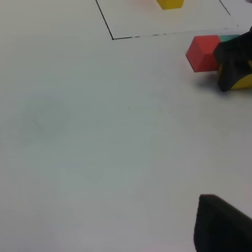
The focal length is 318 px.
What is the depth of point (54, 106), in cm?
42.4
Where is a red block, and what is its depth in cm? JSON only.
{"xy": [201, 52], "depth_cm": 45.9}
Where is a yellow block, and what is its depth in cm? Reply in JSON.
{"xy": [244, 81], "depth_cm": 44.7}
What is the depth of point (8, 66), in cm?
46.0
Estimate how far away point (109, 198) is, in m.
0.35
